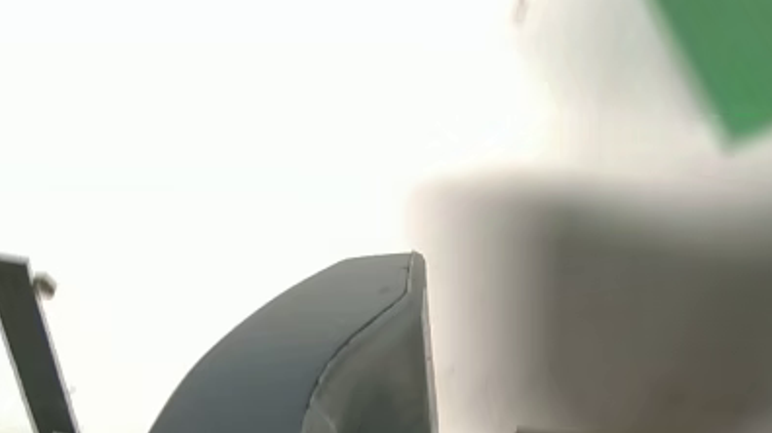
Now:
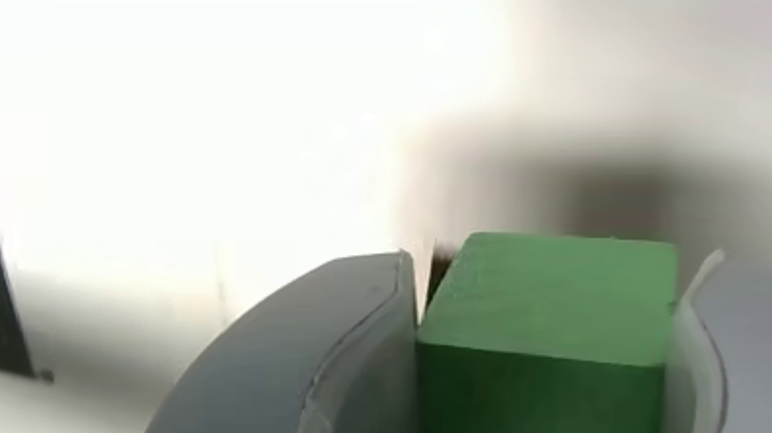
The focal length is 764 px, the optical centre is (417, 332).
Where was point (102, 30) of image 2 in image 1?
[179, 240]
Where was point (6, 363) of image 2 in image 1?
out of view
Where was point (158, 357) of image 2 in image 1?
out of view
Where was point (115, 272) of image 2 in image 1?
out of view
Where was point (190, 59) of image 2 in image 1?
[264, 263]
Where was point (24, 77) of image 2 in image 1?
[105, 283]
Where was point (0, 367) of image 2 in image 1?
out of view
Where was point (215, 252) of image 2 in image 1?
out of view
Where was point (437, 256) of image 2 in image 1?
out of view
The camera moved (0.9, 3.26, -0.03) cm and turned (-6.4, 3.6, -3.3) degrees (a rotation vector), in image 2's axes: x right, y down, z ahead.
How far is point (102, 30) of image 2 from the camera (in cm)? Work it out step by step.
Same point in image 1: (179, 240)
Lens distortion: small
With the camera's turn undone = (179, 240) rotated by (6.4, -3.6, 3.3) degrees = (128, 133)
Parallax in y = 133 - 30 = 103 px
Pixels from centre = 133 - 332 = -199 px
Depth = (focal length * move down - pixels from centre * move ahead) / parallax = (764 * 3.26 - (-199) * (-0.03)) / 103 = (2490.64 - 5.97) / 103 = 2484.67 / 103 = 24.1 cm
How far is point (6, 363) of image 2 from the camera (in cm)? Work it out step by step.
Same point in image 1: out of view, so can't triangulate
Depth: about 33.8 cm
